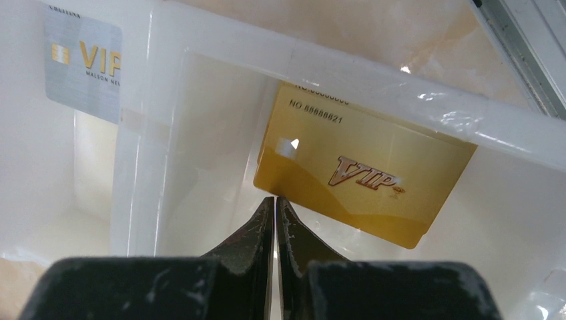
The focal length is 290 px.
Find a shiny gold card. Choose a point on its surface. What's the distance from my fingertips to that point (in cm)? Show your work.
Where the fingertips would meet: at (275, 201), depth ≈ 14.9 cm
Shiny gold card: at (358, 165), depth ≈ 12.8 cm
Forward = object depth - fingertip depth = 12.8 - 14.9 = -2.1 cm
Right of the fingertips ≈ 3.7 cm
Down from the fingertips ≈ -1.9 cm
Distance = sqrt(forward^2 + right^2 + down^2) = sqrt((-2.1)^2 + 3.7^2 + (-1.9)^2) = 4.7 cm
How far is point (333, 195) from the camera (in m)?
0.135
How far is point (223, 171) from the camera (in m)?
0.133
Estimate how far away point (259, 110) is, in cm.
14.8
